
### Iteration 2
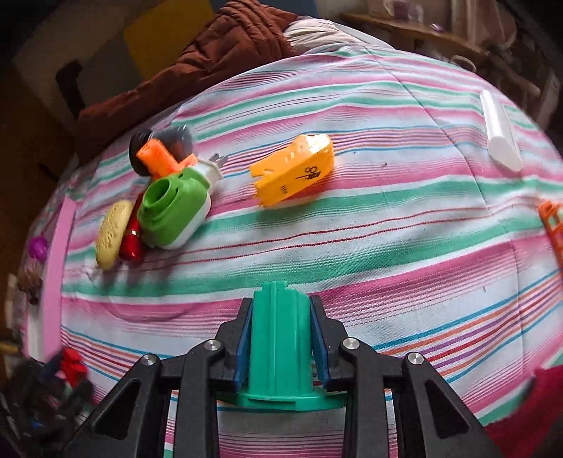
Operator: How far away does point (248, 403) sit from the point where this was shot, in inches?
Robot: 2.7 inches
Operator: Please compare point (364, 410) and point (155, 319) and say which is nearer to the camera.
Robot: point (364, 410)

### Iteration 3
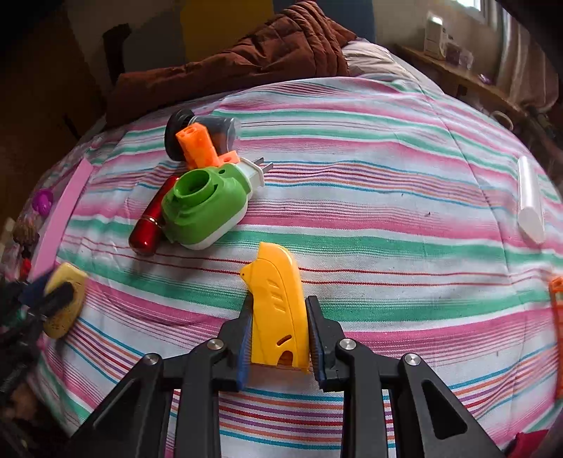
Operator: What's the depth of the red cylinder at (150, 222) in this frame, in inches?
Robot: 5.6 inches
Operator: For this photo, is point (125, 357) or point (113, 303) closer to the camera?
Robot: point (125, 357)
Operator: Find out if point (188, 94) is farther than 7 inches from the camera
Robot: yes

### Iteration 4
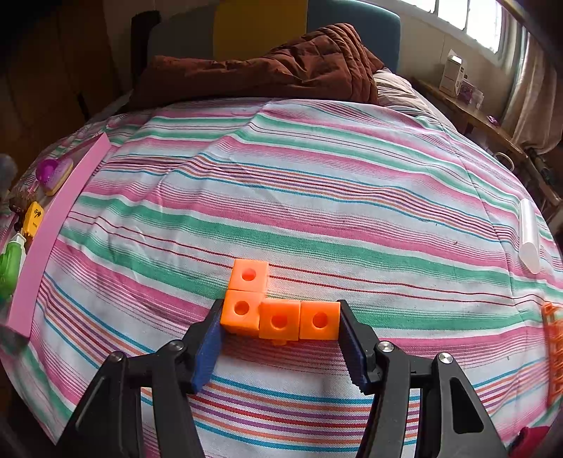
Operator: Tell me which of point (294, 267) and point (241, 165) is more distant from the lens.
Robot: point (241, 165)
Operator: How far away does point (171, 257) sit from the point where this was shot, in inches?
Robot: 5.6 inches
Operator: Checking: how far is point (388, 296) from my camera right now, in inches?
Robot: 5.1 inches
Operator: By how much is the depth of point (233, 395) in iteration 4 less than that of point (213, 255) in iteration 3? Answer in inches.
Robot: 2.1 inches
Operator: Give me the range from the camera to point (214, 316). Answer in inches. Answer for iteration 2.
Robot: 5.1 inches

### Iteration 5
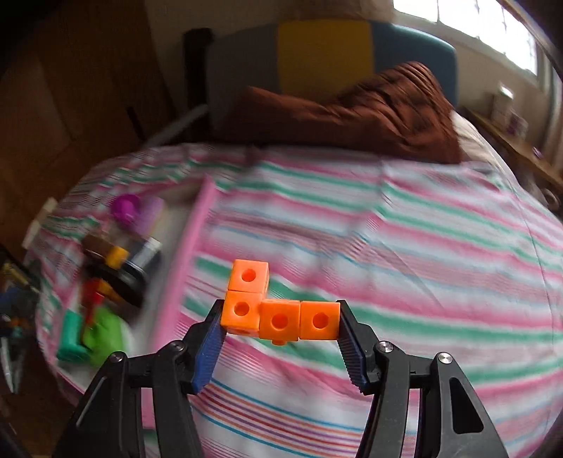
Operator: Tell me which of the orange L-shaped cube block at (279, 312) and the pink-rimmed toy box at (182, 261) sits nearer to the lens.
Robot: the orange L-shaped cube block
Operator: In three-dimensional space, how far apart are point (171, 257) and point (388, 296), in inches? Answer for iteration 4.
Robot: 6.0 inches
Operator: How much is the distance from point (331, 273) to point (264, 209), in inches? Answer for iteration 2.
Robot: 2.7 inches
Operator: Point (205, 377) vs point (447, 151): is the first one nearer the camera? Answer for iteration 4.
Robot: yes
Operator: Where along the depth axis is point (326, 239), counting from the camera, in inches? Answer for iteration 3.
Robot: 5.7 inches
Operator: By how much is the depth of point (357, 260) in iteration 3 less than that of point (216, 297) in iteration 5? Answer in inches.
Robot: 2.5 inches
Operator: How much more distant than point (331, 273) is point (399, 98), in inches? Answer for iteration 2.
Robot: 2.3 inches
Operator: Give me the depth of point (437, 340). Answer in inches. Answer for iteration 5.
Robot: 5.7 inches
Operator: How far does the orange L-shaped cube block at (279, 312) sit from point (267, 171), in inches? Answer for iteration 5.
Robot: 10.2 inches
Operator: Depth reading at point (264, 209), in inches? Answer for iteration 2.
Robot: 6.2 inches
